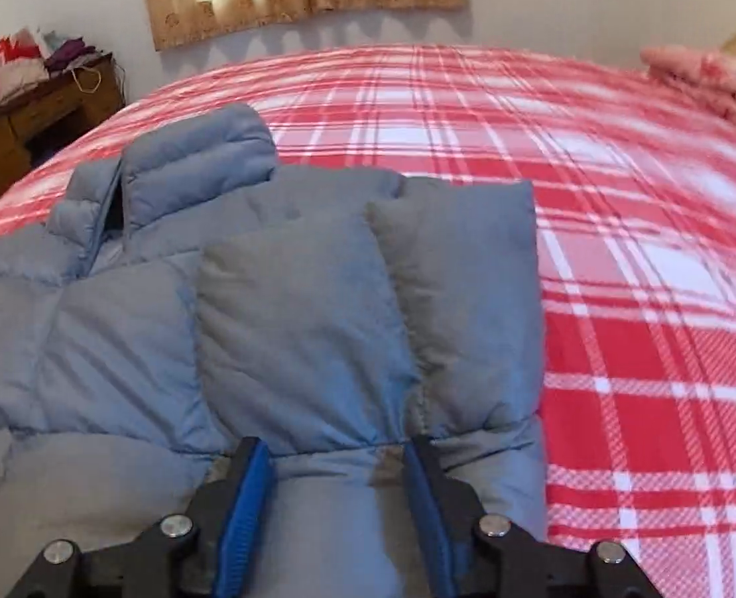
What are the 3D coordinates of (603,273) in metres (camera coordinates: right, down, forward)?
(0.126, -0.017, 0.192)

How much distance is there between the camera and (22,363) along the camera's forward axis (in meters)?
0.14

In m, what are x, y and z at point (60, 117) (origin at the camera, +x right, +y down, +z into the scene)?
(-1.436, -0.945, 1.409)

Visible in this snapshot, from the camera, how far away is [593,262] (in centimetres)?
19.9

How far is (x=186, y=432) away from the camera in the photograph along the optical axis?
0.402 ft

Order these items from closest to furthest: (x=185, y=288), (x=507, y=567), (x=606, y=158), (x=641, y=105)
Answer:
(x=507, y=567)
(x=185, y=288)
(x=606, y=158)
(x=641, y=105)

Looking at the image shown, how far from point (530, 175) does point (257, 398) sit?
0.26 meters

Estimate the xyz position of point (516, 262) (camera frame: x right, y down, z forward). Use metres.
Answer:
(0.055, -0.014, 0.144)

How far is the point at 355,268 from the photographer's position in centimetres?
14.2

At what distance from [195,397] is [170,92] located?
996 millimetres

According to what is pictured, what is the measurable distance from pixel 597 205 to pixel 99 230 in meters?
0.35

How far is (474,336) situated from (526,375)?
2.2 cm

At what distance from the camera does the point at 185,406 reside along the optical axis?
0.416ft

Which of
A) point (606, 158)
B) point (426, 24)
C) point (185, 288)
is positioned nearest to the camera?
point (185, 288)

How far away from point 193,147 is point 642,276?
0.29m

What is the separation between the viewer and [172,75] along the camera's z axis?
180.6 cm

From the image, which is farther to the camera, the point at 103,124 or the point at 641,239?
the point at 103,124

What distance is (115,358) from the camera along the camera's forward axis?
0.448 ft

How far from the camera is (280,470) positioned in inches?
4.51

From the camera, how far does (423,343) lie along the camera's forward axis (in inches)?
4.95

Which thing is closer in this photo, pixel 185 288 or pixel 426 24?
pixel 185 288

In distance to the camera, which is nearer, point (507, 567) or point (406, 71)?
point (507, 567)

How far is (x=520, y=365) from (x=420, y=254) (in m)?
0.05
